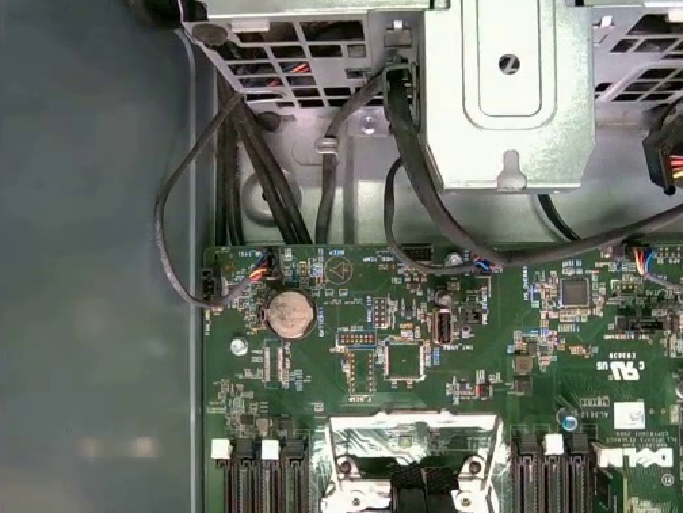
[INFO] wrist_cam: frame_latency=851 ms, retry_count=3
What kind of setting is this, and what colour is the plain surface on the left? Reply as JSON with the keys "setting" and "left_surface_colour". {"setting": "inside of an open computer case", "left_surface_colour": "blue-grey"}
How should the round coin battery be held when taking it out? Gently, by its edges
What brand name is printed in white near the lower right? DELL
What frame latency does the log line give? 851 ms
The point seen at (511,72) is how far from the spot at (323,284)? 12.0 cm
